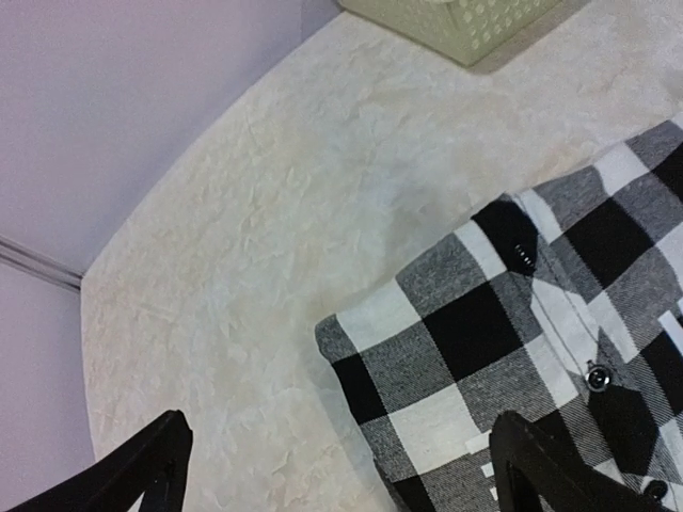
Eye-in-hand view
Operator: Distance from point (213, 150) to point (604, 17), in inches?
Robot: 18.8 inches
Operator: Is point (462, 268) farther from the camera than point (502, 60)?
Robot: no
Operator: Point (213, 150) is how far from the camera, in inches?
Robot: 17.6 inches
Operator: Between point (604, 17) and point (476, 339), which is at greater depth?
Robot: point (604, 17)
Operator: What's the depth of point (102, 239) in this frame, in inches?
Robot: 21.6 inches
